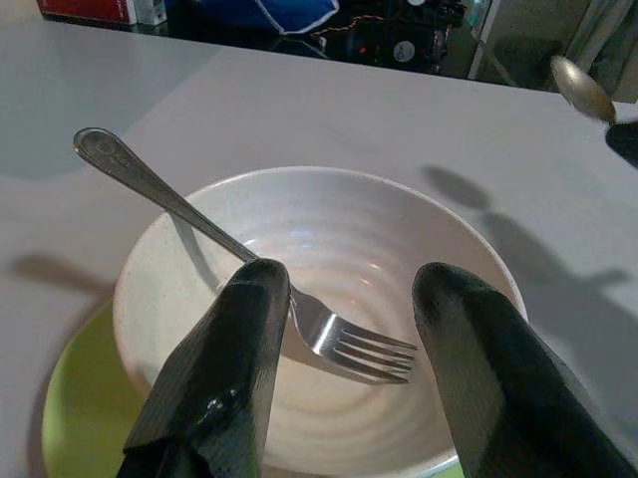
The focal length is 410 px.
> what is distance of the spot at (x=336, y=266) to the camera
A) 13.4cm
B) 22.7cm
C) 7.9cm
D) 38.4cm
B
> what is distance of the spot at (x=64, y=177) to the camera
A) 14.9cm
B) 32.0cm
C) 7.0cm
B
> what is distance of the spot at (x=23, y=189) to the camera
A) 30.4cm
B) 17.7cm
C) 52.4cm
A
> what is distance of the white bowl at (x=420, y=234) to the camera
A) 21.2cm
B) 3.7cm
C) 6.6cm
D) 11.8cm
A
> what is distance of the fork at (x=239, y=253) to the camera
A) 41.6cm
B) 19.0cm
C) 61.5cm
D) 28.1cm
B
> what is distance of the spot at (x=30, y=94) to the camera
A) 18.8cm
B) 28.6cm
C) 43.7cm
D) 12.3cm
C
